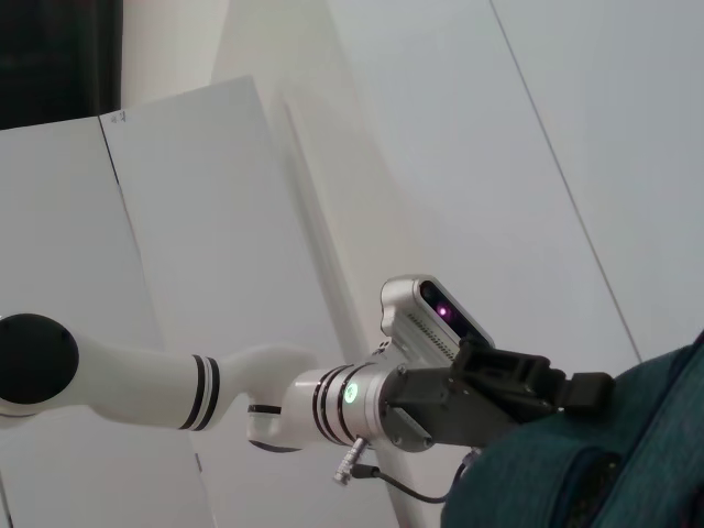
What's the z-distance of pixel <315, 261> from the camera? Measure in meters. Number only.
1.537
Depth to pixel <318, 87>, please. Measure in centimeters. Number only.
128.8
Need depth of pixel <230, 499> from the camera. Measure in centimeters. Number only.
145.9
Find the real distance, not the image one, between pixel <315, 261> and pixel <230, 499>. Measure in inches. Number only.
21.9
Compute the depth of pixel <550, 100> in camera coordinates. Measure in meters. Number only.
0.744
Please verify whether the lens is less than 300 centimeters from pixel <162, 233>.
Yes.
